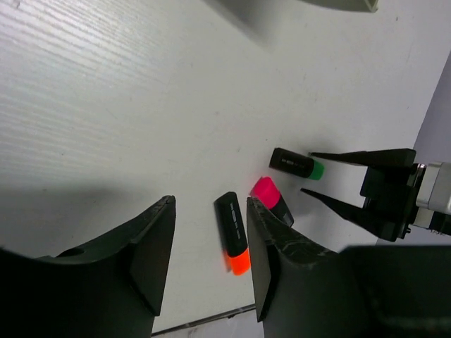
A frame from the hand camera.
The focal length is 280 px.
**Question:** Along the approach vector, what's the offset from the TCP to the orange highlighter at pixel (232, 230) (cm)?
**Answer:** 5.5 centimetres

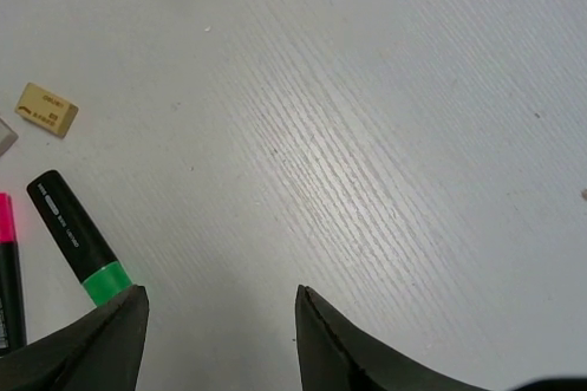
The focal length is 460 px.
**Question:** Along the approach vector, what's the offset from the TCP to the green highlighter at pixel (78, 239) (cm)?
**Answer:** 10.2 centimetres

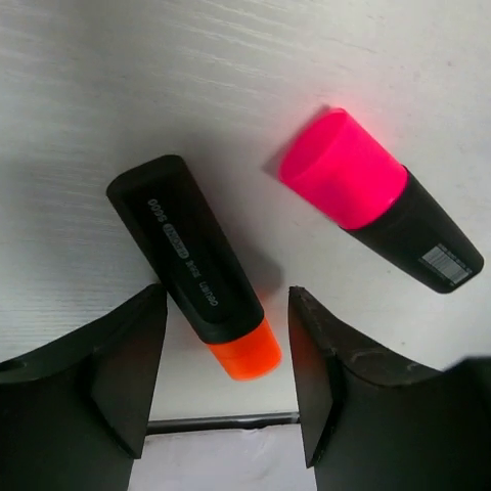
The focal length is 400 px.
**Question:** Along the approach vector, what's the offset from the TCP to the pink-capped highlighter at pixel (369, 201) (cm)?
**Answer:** 0.6 centimetres

